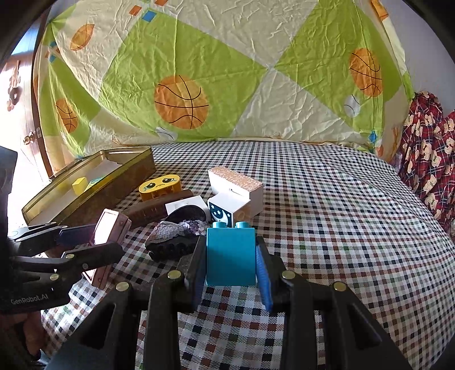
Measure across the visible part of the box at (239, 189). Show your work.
Real size ≈ 8.4 cm
Edges: (208, 170), (262, 204)
Apparent size = √((262 - 208)² + (204 - 170)²) = 64 px
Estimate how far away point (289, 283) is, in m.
0.07
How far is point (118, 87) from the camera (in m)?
0.37
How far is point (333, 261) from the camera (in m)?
0.14
